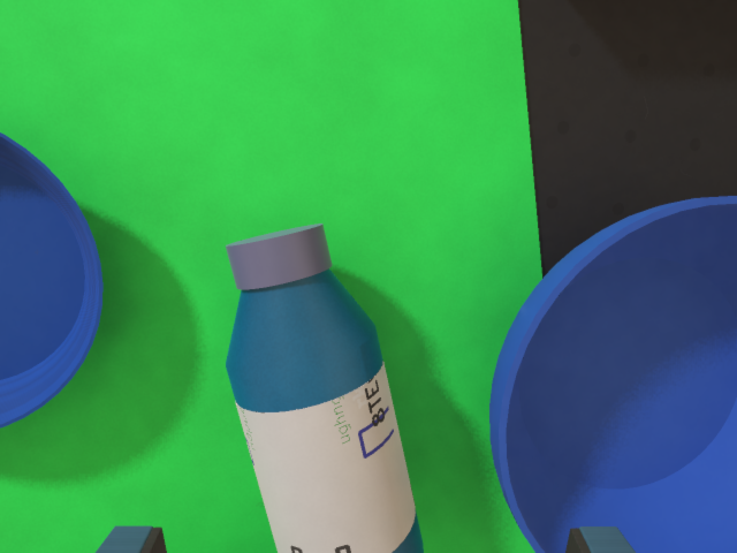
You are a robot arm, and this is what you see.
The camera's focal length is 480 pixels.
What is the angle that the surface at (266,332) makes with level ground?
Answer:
around 34°
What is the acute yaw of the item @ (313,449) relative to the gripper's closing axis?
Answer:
around 78°
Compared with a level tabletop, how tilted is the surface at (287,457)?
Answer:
around 24°
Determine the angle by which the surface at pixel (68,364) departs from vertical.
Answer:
around 35°
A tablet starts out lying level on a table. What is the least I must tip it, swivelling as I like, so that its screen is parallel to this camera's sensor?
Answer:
around 11°
